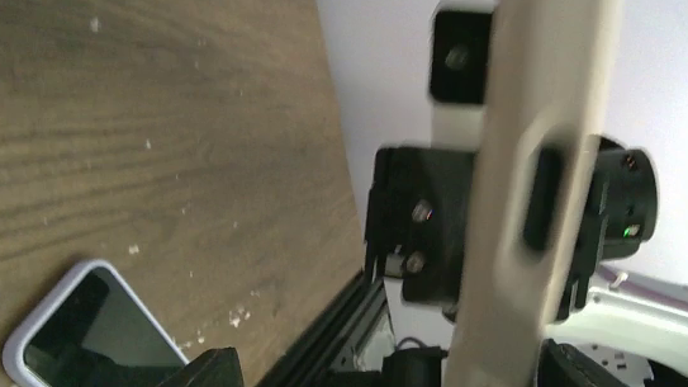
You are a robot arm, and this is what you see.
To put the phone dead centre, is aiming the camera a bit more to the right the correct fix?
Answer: no
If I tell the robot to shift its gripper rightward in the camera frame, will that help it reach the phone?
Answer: no
